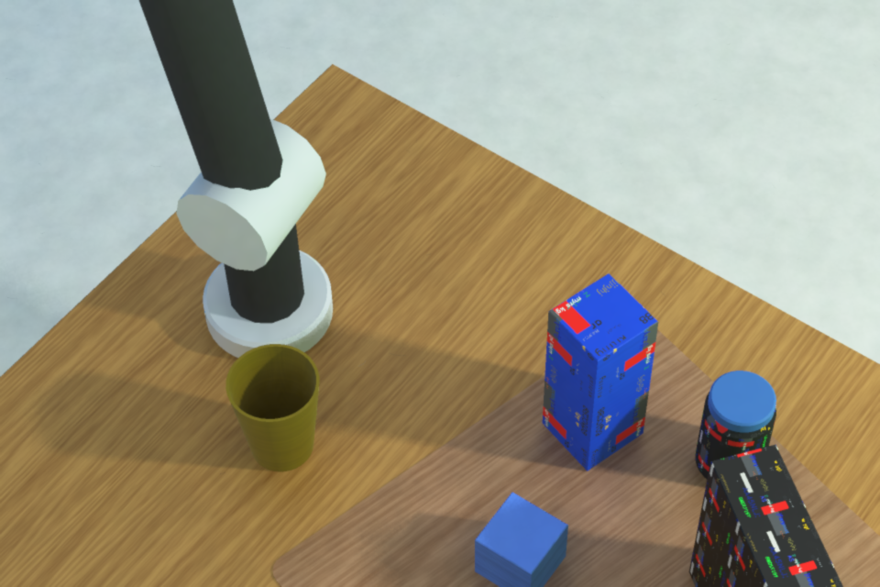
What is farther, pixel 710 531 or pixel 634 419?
pixel 634 419

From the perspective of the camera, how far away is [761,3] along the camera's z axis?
3.158 metres

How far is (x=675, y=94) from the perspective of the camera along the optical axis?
3.035 meters

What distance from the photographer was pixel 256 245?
1752 mm

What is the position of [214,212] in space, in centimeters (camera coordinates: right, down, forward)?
(-21.4, -7.7, 174.5)

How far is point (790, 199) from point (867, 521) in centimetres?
117.2

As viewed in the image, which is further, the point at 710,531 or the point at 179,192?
the point at 179,192

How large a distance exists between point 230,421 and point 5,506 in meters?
0.238

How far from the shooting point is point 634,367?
5.690 feet

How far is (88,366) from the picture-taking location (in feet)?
6.287

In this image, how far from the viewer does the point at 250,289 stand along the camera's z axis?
73.09 inches

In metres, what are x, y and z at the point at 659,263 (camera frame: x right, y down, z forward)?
(0.237, -0.032, 1.986)

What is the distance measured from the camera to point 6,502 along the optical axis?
1.820 meters

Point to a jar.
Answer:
(735,417)

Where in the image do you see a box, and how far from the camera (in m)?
[598, 371], 1.689 m

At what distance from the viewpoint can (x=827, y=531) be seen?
70.30 inches

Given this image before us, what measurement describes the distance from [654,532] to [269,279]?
45.6 centimetres

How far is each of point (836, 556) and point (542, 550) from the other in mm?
294
